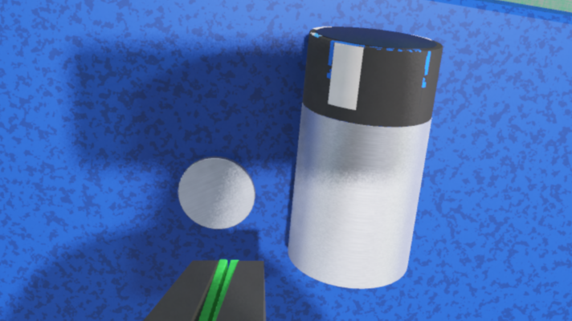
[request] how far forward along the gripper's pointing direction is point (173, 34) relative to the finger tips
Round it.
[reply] approx. 5 centimeters
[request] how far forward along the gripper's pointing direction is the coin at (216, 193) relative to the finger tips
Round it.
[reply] approx. 4 centimeters
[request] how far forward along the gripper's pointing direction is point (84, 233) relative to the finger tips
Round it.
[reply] approx. 5 centimeters
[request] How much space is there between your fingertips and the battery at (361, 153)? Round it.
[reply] approx. 4 centimeters
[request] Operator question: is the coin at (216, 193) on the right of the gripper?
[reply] no
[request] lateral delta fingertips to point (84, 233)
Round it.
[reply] 5 centimeters left
